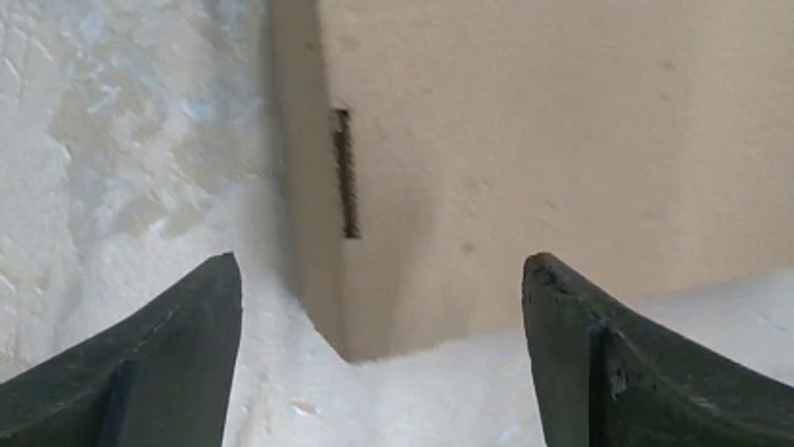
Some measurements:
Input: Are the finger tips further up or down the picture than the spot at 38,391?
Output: up
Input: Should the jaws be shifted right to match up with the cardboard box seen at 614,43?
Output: yes
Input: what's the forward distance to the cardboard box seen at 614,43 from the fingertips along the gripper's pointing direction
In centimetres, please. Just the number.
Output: 6.2
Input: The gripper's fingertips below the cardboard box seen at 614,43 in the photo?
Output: yes
